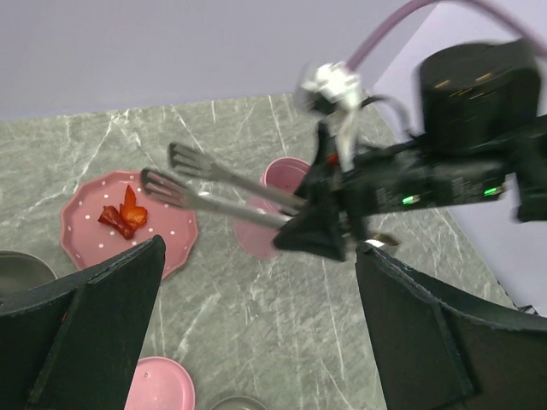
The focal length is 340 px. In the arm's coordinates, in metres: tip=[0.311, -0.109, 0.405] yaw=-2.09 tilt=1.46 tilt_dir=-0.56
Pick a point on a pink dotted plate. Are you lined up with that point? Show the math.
Pink dotted plate: pixel (90, 243)
Going straight down, the gripper lands at: (169, 360)
Error right in the picture ≈ -0.138 m
Error up in the picture ≈ 0.150 m
Picture right, in the arm's axes = (cos(yaw), sin(yaw)) = (cos(-2.09), sin(-2.09)) = (-0.496, -0.868)
Picture up, in the arm's axes = (-sin(yaw), cos(yaw)) = (0.868, -0.496)
Move = error right * picture right + error up * picture up = -0.138 * (-0.496, -0.868) + 0.150 * (0.868, -0.496) = (0.199, 0.045) m
Goal = tip + move = (0.311, -0.109) + (0.199, 0.045) = (0.510, -0.064) m
Length of the move = sqrt(0.199^2 + 0.045^2) = 0.204 m
Lined up (within 0.02 m)? 0.204 >= 0.02, so no
